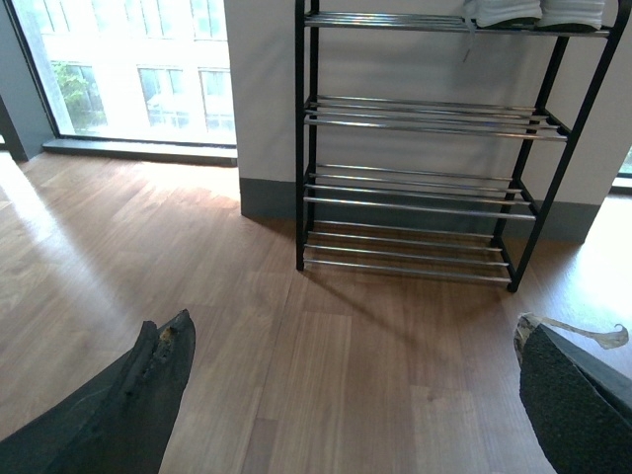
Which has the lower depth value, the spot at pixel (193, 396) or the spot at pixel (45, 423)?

The spot at pixel (45, 423)

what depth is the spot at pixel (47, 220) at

109 centimetres

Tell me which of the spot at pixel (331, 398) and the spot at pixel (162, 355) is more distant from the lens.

The spot at pixel (331, 398)

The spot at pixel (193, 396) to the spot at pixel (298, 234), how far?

41 centimetres

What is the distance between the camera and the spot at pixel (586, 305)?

82 centimetres

